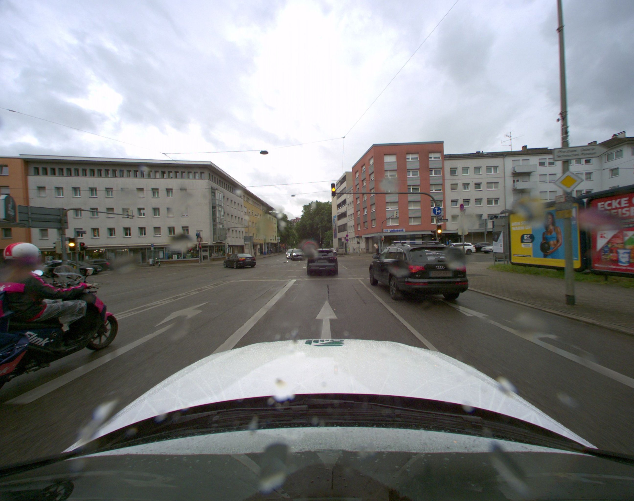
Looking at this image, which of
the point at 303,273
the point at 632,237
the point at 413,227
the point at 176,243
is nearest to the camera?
the point at 632,237

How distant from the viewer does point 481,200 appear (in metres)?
41.7

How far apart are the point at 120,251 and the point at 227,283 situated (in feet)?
118

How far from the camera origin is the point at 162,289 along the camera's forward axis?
10.3 meters

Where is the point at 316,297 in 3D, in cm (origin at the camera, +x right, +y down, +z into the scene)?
(-17, 153, 758)

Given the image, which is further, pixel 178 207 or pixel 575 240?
pixel 178 207

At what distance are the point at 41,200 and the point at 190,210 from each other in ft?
62.9

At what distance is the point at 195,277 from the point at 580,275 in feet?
66.6

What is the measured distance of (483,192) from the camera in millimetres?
41258

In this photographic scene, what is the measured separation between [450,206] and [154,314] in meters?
45.3

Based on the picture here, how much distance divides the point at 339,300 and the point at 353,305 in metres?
0.74

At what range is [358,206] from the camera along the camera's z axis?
1980 inches

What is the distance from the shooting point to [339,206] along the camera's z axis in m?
67.1

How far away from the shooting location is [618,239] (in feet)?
25.6

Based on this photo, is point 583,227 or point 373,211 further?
point 373,211

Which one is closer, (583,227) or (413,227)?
(583,227)

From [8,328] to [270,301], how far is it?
4960 millimetres

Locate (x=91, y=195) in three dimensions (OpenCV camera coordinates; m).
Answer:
(-33.95, -7.88, 35.03)

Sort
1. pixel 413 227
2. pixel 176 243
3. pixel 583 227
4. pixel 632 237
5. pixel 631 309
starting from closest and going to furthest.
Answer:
1. pixel 631 309
2. pixel 632 237
3. pixel 583 227
4. pixel 176 243
5. pixel 413 227

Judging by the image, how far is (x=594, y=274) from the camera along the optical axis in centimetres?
878

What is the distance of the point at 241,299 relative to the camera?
7.64m

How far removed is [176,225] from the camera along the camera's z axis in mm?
36909

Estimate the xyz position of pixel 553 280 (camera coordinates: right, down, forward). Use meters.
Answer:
(9.03, 1.20, 9.21)
